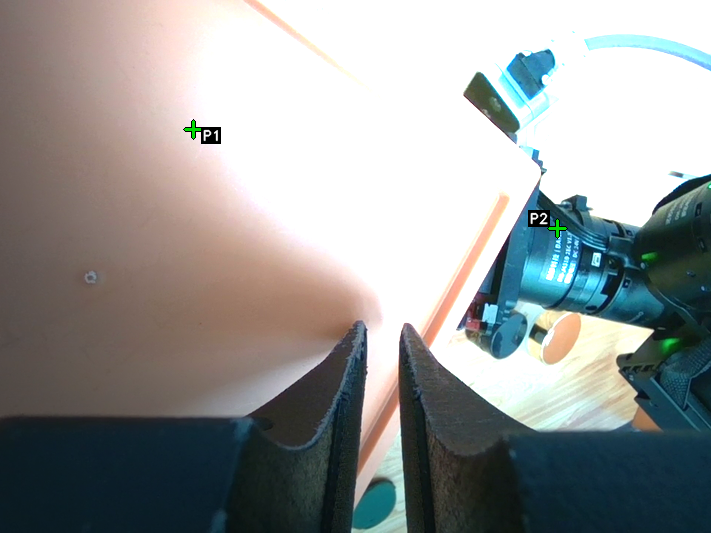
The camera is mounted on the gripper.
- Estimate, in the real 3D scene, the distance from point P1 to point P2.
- Close to 19.8cm.
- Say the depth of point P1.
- 9.9cm, roughly.
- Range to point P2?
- 24.2cm, roughly.
